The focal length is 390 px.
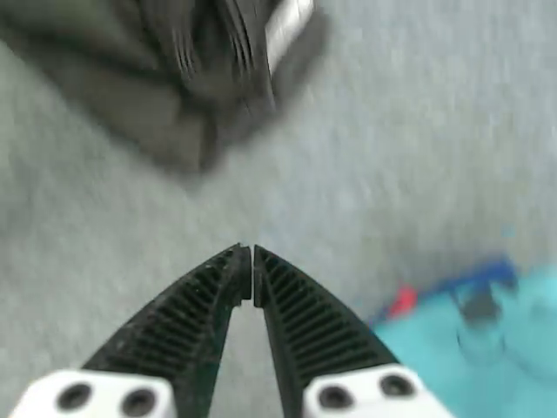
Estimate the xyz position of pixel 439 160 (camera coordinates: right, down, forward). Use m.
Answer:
(0.109, -0.029, 0.260)

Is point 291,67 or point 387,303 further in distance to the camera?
point 387,303

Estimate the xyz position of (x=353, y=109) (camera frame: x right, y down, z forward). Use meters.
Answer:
(0.050, -0.059, 0.246)

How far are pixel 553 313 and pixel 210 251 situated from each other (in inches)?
7.78

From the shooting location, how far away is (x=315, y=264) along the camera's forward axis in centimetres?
26.2

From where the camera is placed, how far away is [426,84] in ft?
0.817

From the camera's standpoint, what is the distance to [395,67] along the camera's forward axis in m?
0.245

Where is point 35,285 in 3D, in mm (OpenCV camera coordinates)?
(-145, 49, 241)

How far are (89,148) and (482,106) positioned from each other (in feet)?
0.805

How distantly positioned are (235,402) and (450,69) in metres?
0.261

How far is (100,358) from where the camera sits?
0.082 m

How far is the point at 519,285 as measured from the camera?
220mm

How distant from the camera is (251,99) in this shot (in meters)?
0.236

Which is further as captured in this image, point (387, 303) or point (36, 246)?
point (387, 303)

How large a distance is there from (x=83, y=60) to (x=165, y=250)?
0.388ft

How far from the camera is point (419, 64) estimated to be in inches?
9.70

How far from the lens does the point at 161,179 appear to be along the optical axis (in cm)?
23.9

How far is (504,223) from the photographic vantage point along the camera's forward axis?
27.4 cm

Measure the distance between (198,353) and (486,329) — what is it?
19.7cm

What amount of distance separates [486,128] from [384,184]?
3.00 inches

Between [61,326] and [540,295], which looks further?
[61,326]
